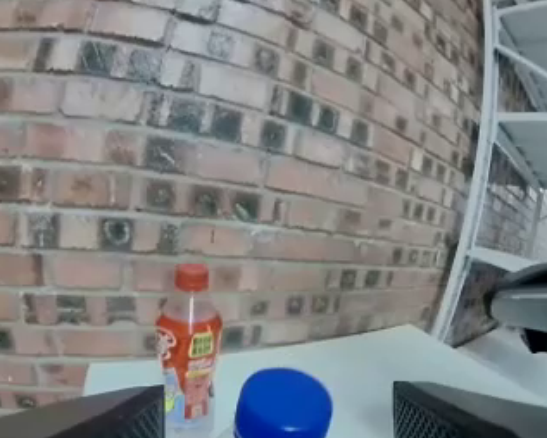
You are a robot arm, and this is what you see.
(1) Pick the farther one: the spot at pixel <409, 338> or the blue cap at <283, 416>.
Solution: the spot at pixel <409, 338>
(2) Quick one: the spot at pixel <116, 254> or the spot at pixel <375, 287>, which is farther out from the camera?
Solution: the spot at pixel <375, 287>
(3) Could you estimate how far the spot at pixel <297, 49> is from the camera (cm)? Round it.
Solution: 44 cm
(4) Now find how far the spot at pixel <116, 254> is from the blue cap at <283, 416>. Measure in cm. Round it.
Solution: 38 cm
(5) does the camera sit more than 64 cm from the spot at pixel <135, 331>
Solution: no
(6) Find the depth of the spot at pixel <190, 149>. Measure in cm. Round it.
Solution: 39 cm
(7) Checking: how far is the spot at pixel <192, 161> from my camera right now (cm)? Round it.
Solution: 39 cm
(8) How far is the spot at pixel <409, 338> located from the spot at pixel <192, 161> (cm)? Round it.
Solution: 68 cm
